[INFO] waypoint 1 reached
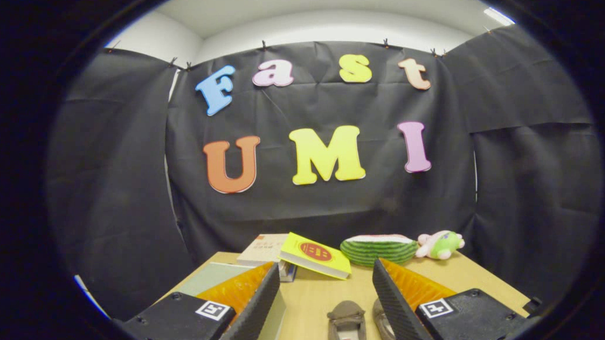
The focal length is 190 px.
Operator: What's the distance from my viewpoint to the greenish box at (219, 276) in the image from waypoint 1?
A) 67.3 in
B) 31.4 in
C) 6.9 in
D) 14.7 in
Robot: D) 14.7 in
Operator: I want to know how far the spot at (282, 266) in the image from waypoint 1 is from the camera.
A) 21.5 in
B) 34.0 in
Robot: A) 21.5 in
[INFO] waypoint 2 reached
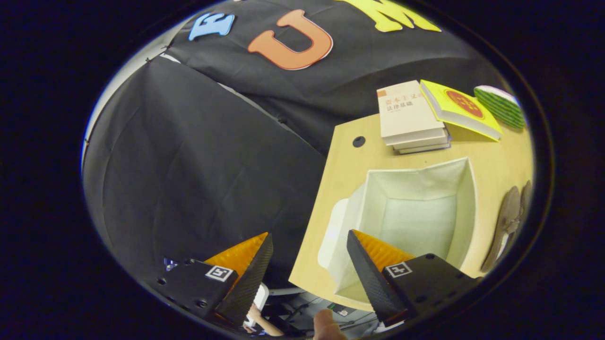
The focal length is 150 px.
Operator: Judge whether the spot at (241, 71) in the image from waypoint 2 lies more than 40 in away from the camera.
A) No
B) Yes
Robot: A) No
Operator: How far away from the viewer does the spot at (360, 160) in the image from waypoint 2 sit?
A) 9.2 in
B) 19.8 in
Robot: B) 19.8 in
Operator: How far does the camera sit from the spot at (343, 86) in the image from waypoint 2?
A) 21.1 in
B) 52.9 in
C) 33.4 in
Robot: A) 21.1 in
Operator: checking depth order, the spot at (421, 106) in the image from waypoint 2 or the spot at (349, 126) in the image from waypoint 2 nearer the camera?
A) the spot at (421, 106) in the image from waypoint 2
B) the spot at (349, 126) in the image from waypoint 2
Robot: A) the spot at (421, 106) in the image from waypoint 2
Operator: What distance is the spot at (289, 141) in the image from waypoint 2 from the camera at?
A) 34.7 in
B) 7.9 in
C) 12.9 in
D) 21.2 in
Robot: A) 34.7 in
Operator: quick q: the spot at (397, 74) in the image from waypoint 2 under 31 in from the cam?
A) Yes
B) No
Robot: A) Yes
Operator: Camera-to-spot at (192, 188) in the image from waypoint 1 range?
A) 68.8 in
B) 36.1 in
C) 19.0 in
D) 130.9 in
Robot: B) 36.1 in
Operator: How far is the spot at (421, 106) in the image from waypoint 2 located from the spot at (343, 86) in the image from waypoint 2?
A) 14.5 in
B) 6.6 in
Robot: A) 14.5 in
